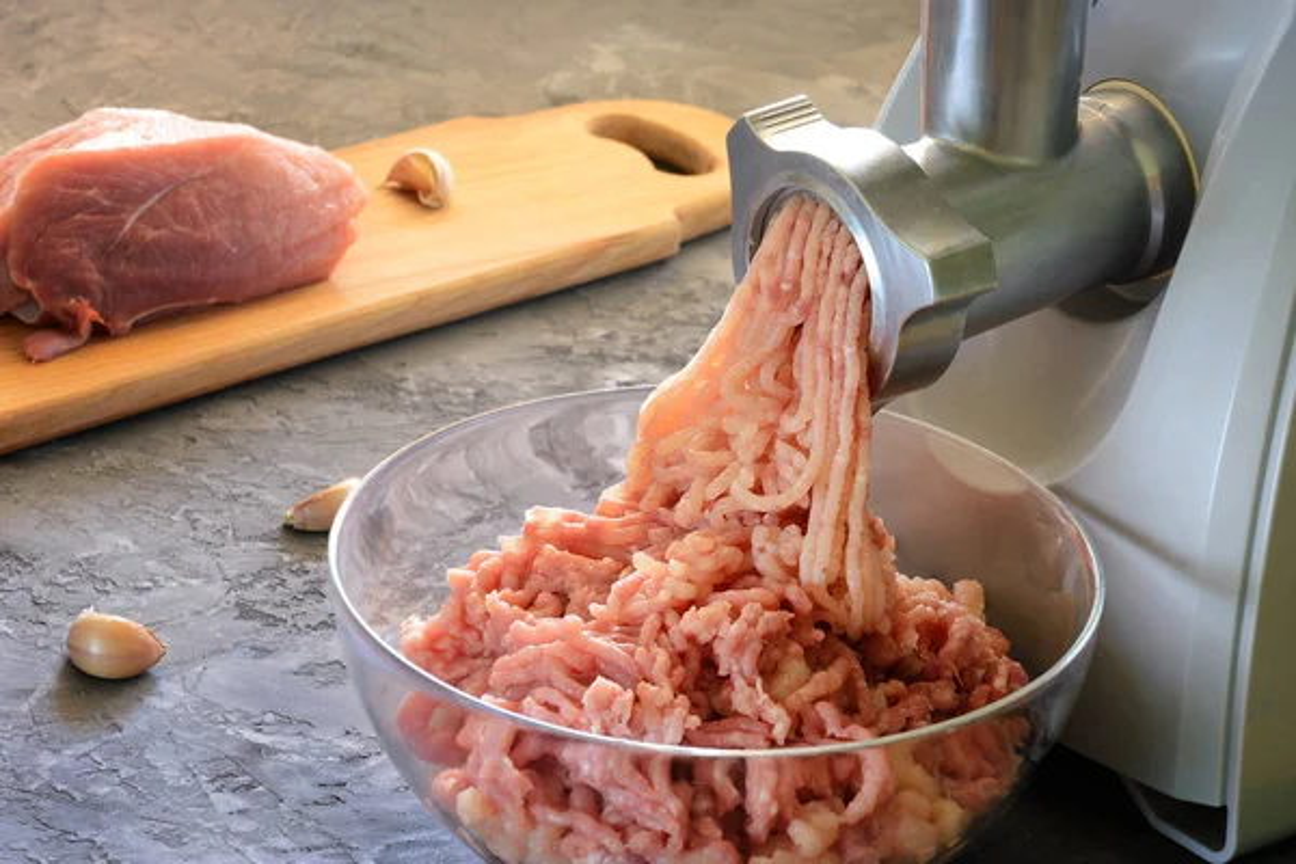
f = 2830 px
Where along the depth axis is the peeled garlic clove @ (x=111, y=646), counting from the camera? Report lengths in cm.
about 78.4 cm

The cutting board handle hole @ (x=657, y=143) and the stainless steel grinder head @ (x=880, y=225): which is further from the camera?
the cutting board handle hole

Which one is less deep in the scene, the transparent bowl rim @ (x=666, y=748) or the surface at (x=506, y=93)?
the transparent bowl rim @ (x=666, y=748)

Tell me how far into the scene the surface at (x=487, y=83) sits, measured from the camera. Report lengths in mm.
about 1344 mm

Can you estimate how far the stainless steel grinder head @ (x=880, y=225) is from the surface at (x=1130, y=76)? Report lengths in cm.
about 10.8 cm

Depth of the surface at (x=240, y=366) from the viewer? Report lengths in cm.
about 97.6 cm

